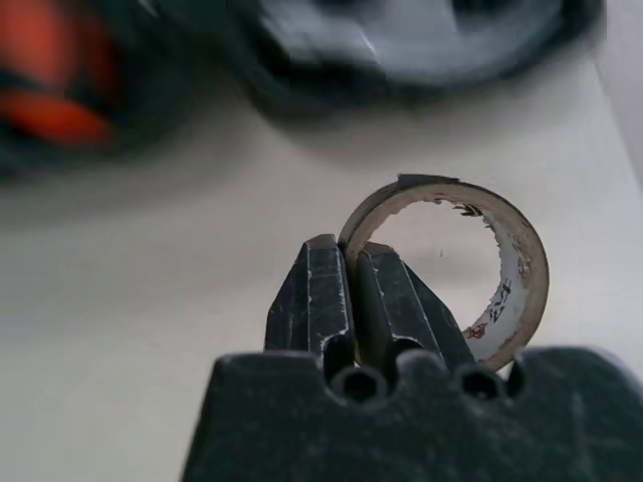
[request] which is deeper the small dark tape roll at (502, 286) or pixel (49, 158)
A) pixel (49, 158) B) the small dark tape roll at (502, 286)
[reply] A
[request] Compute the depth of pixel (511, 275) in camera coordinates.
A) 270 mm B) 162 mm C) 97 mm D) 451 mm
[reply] C
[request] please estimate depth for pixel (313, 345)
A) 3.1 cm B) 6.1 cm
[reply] B
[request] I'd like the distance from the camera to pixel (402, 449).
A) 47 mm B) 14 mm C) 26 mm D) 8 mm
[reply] A
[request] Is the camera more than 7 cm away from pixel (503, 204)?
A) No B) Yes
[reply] B
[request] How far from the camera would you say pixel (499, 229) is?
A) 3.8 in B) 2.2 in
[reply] A
